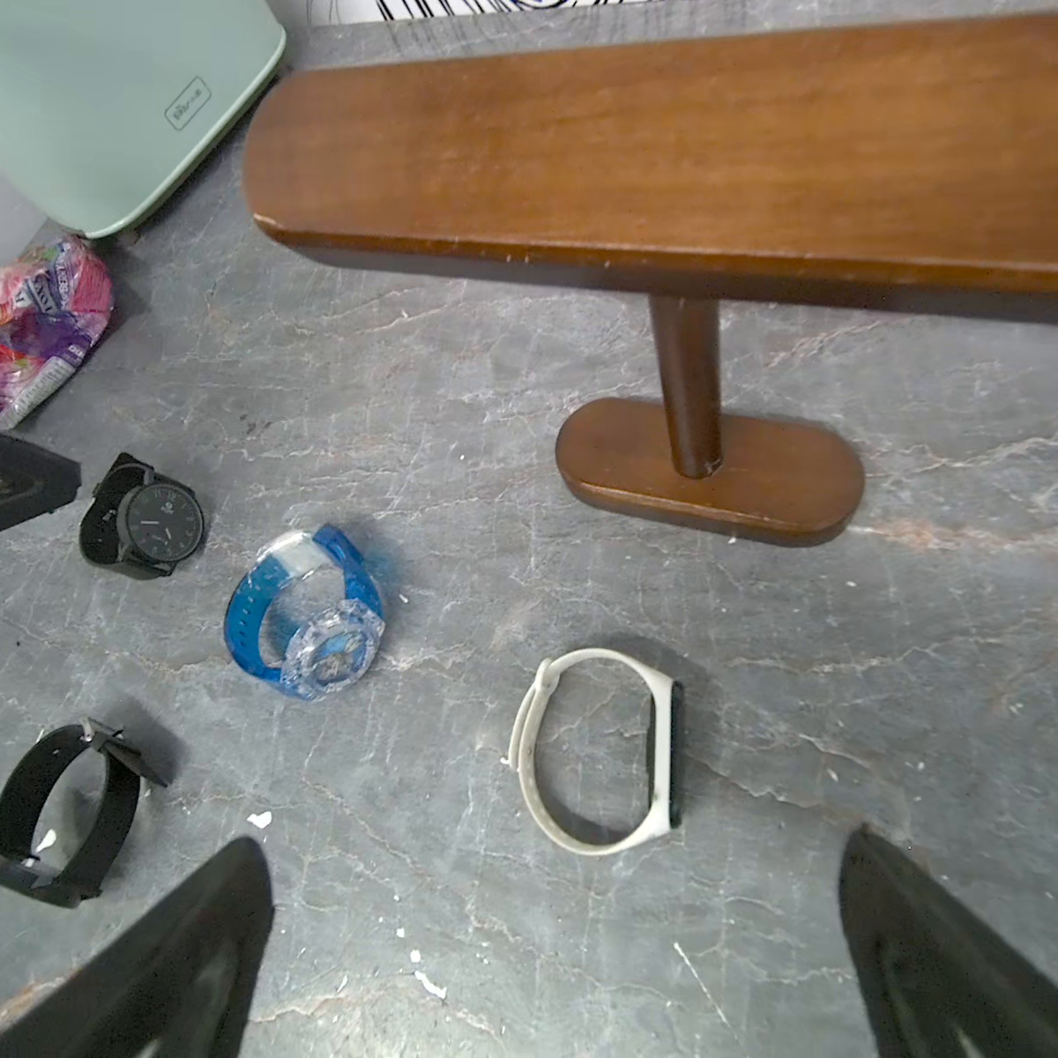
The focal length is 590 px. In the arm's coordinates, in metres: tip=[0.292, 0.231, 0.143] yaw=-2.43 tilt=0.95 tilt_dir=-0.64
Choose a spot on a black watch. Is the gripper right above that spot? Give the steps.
Black watch: pixel (145, 523)
Going straight down, the gripper lands at: (671, 849)
Gap right in the picture ~ -0.269 m
Gap up in the picture ~ 0.145 m
Picture right, in the arm's axes = (cos(yaw), sin(yaw)) = (cos(-2.43), sin(-2.43)) = (-0.757, -0.653)
Picture up, in the arm's axes = (-sin(yaw), cos(yaw)) = (0.653, -0.757)
Move = gap right * picture right + gap up * picture up = -0.269 * (-0.757, -0.653) + 0.145 * (0.653, -0.757) = (0.298, 0.066) m
Goal = tip + move = (0.292, 0.231) + (0.298, 0.066) = (0.590, 0.297) m
Distance to move = sqrt(0.298**2 + 0.066**2) = 0.305 m
Lined up (within 0.02 m)? 0.305 >= 0.02, so no
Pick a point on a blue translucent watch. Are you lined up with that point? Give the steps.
Blue translucent watch: pixel (332, 641)
Going straight down, the gripper lands at: (671, 849)
Gap right in the picture ~ -0.128 m
Gap up in the picture ~ 0.071 m
Picture right, in the arm's axes = (cos(yaw), sin(yaw)) = (cos(-2.43), sin(-2.43)) = (-0.757, -0.653)
Picture up, in the arm's axes = (-sin(yaw), cos(yaw)) = (0.653, -0.757)
Move = gap right * picture right + gap up * picture up = -0.128 * (-0.757, -0.653) + 0.071 * (0.653, -0.757) = (0.143, 0.030) m
Goal = tip + move = (0.292, 0.231) + (0.143, 0.030) = (0.435, 0.261) m
Distance to move = sqrt(0.143**2 + 0.030**2) = 0.146 m
Lined up (within 0.02 m)? 0.146 >= 0.02, so no
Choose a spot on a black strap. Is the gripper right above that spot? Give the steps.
Black strap: pixel (9, 865)
Going straight down, the gripper lands at: (671, 849)
Gap right in the picture ~ -0.259 m
Gap up in the picture ~ -0.008 m
Picture right, in the arm's axes = (cos(yaw), sin(yaw)) = (cos(-2.43), sin(-2.43)) = (-0.757, -0.653)
Picture up, in the arm's axes = (-sin(yaw), cos(yaw)) = (0.653, -0.757)
Move = gap right * picture right + gap up * picture up = -0.259 * (-0.757, -0.653) + (-0.008) * (0.653, -0.757) = (0.191, 0.175) m
Goal = tip + move = (0.292, 0.231) + (0.191, 0.175) = (0.483, 0.406) m
Distance to move = sqrt(0.191**2 + 0.175**2) = 0.259 m
Lined up (within 0.02 m)? 0.259 >= 0.02, so no
